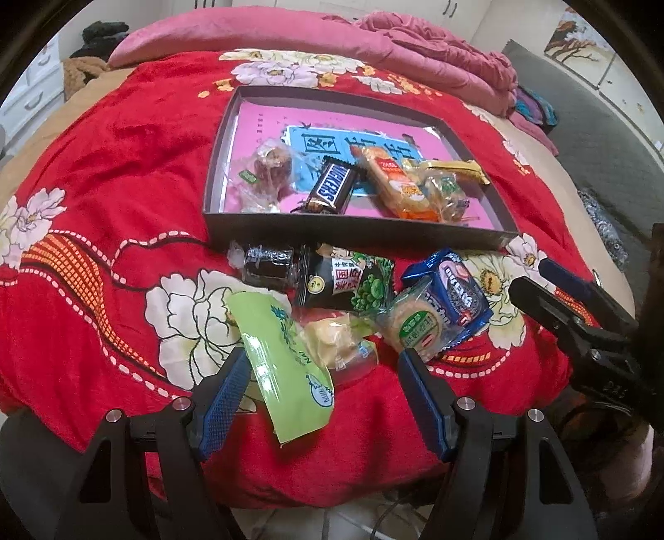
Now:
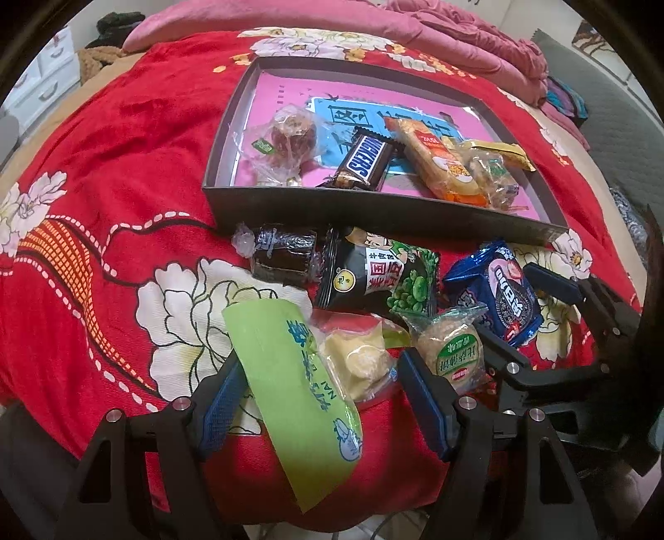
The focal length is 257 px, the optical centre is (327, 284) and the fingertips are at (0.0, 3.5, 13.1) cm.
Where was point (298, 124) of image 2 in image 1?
[276, 157]
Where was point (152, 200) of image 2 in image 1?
[155, 220]
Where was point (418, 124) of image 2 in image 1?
[379, 150]
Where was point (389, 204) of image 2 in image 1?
[350, 223]
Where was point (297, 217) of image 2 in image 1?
[277, 235]
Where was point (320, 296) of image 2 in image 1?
[297, 297]
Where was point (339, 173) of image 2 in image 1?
[310, 199]
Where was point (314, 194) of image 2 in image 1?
[290, 218]
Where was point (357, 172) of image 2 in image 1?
[325, 198]
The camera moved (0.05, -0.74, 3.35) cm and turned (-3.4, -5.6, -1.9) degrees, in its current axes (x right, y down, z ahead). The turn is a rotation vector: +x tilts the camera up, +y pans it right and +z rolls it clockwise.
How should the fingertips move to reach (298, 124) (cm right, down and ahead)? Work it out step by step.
In image 1: (276, 157)
Lens distortion: too large to triangulate
Depth by eye ~ 14.0 cm
Right of the camera ~ -1.8 cm
Down from the camera ~ -10.2 cm
From the fingertips = (right, down, depth) - fingertips = (-1.8, -10.2, 14.0) - (0.0, 3.5, 13.1) = (-1.8, -13.7, 0.9) cm
Between the fingers? no
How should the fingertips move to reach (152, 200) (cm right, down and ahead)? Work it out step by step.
In image 1: (155, 220)
Lens distortion: significant, but it mostly cancels in the depth
With the camera's turn undone = (155, 220) rotated by (3.4, 5.6, 1.9) degrees = (189, 203)
Disparity in x = 189 - 152 = 37 px
Pixels from centre = 189 - 327 = -138 px
Depth = (focal length * move right - pixels from centre * move ahead) / disparity = (257 * 0.05 - (-138) * 3.35) / 37 = (12.85 - (-462.3)) / 37 = 475.15 / 37 = 12.8 cm
Right of the camera ~ -11.0 cm
Down from the camera ~ -5.3 cm
From the fingertips = (right, down, depth) - fingertips = (-11.0, -5.3, 12.8) - (0.0, 3.5, 13.1) = (-11.0, -8.8, -0.3) cm
Between the fingers? no
